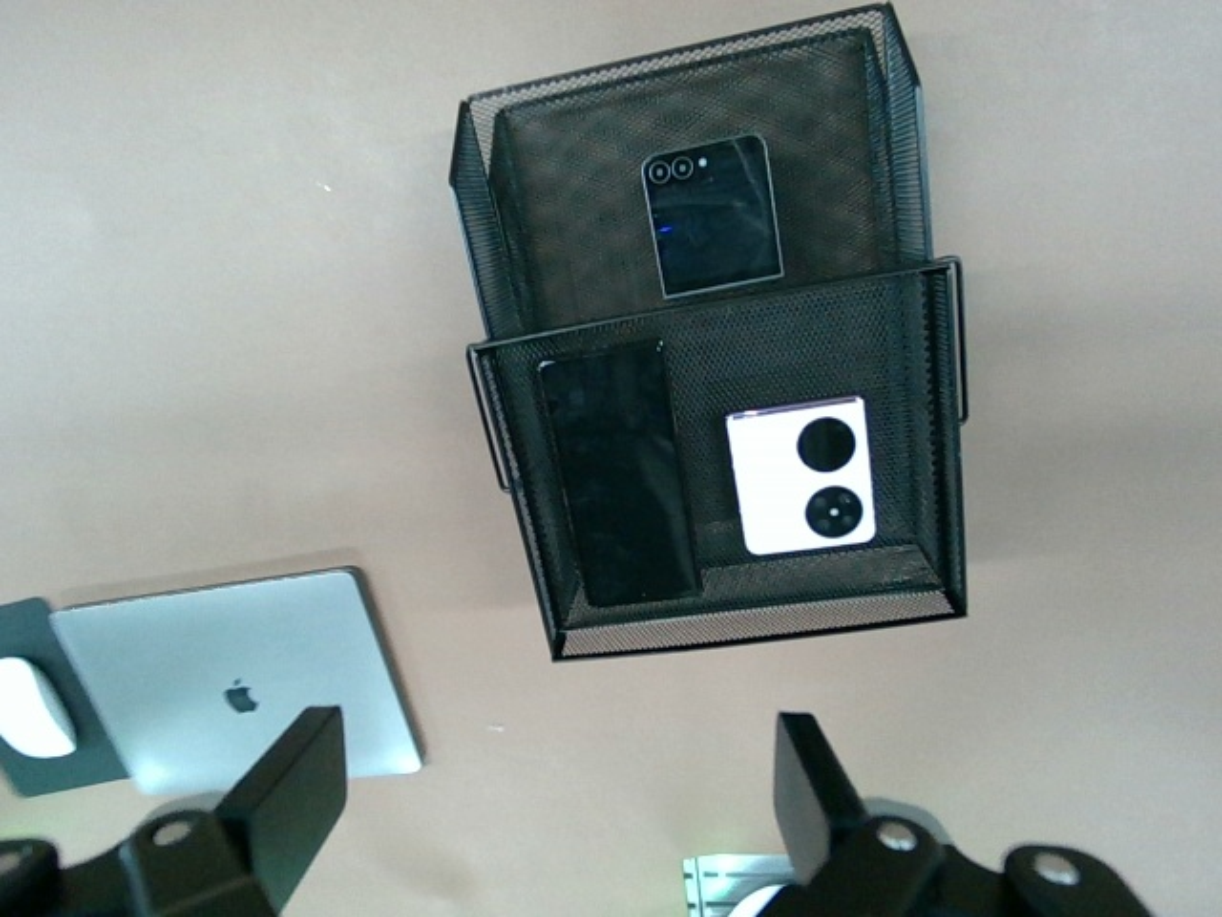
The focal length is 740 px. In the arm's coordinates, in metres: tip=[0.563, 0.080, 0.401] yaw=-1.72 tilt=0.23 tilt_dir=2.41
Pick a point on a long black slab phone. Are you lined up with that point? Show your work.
Long black slab phone: at (617, 476)
Going straight down, the gripper lands at: (653, 421)
Error right in the image ≈ -0.021 m
Error up in the image ≈ -0.035 m
Image right, in the arm's axes = (cos(yaw), sin(yaw)) = (cos(-1.72), sin(-1.72)) = (-0.149, -0.989)
Image up, in the arm's axes = (-sin(yaw), cos(yaw)) = (0.989, -0.149)
Move = error right · image right + error up · image up = -0.021 · (-0.149, -0.989) + (-0.035) · (0.989, -0.149) = (-0.031, 0.026) m
New position = tip + move = (0.563, 0.080) + (-0.031, 0.026) = (0.532, 0.106) m
Distance to move = √((-0.031)² + 0.026²) = 0.040 m
Lined up (within 0.02 m)? 0.040 ≥ 0.02, so no
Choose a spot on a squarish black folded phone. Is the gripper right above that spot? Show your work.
Squarish black folded phone: at (713, 214)
Going straight down, the gripper lands at: (653, 421)
Error right in the image ≈ 0.031 m
Error up in the image ≈ 0.113 m
Image right, in the arm's axes = (cos(yaw), sin(yaw)) = (cos(-1.72), sin(-1.72)) = (-0.149, -0.989)
Image up, in the arm's axes = (-sin(yaw), cos(yaw)) = (0.989, -0.149)
Move = error right · image right + error up · image up = 0.031 · (-0.149, -0.989) + 0.113 · (0.989, -0.149) = (0.107, -0.047) m
New position = tip + move = (0.563, 0.080) + (0.107, -0.047) = (0.670, 0.033) m
Distance to move = √(0.107² + (-0.047)²) = 0.117 m
Lined up (within 0.02 m)? 0.117 ≥ 0.02, so no
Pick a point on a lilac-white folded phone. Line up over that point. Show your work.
Lilac-white folded phone: at (800, 476)
Going straight down, the gripper lands at: (653, 421)
Error right in the image ≈ 0.083 m
Error up in the image ≈ -0.026 m
Image right, in the arm's axes = (cos(yaw), sin(yaw)) = (cos(-1.72), sin(-1.72)) = (-0.149, -0.989)
Image up, in the arm's axes = (-sin(yaw), cos(yaw)) = (0.989, -0.149)
Move = error right · image right + error up · image up = 0.083 · (-0.149, -0.989) + (-0.026) · (0.989, -0.149) = (-0.038, -0.078) m
New position = tip + move = (0.563, 0.080) + (-0.038, -0.078) = (0.525, 0.002) m
Distance to move = √((-0.038)² + (-0.078)²) = 0.087 m
Lined up to begin with (within 0.02 m)? 0.087 ≥ 0.02, so no
